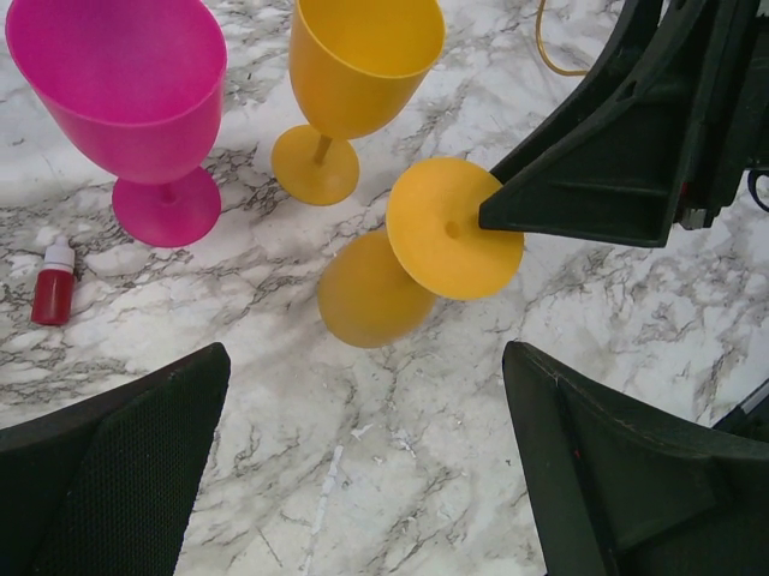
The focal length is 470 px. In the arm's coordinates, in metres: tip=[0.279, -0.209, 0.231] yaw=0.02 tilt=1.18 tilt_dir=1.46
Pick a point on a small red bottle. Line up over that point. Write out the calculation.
Small red bottle: at (53, 288)
Where the gripper would land: (284, 397)
Offset right in the image ≈ -0.153 m
Offset up in the image ≈ 0.064 m
Image right, in the arm's axes = (cos(yaw), sin(yaw)) = (cos(0.02), sin(0.02)) = (1.000, 0.020)
Image up, in the arm's axes = (-sin(yaw), cos(yaw)) = (-0.020, 1.000)
Move = offset right × image right + offset up × image up = -0.153 × (1.000, 0.020) + 0.064 × (-0.020, 1.000) = (-0.154, 0.061) m
Target = tip + move = (0.279, -0.209) + (-0.154, 0.061) = (0.125, -0.148) m
Distance to move = √((-0.154)² + 0.061²) = 0.166 m
Lined up to begin with (within 0.02 m)? 0.166 ≥ 0.02, so no
